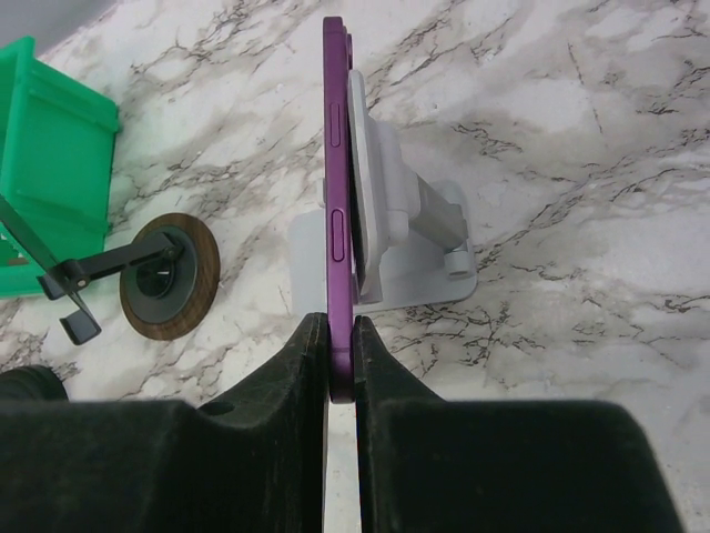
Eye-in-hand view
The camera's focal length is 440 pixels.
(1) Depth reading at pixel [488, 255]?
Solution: 0.230 m
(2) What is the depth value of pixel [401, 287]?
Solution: 0.245 m
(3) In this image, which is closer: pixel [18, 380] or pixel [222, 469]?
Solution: pixel [222, 469]
